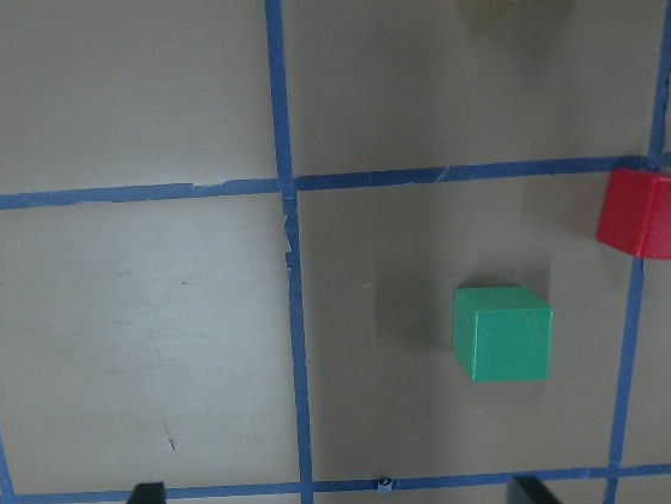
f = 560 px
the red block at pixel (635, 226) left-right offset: 0.198 meters to the right
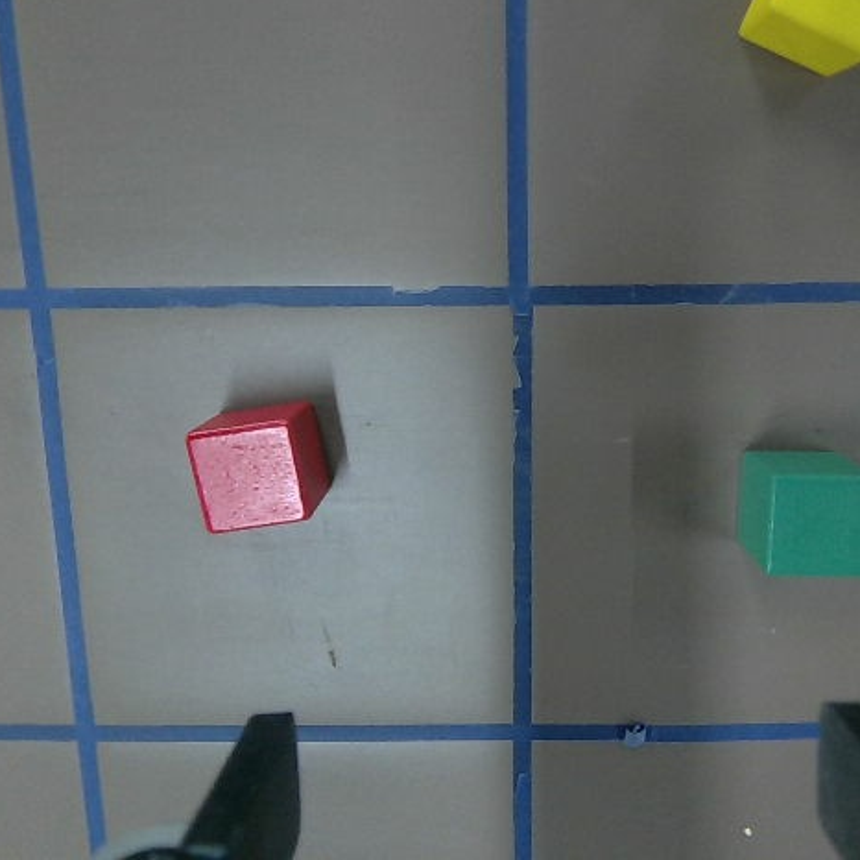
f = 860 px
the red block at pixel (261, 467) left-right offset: 0.116 meters to the left
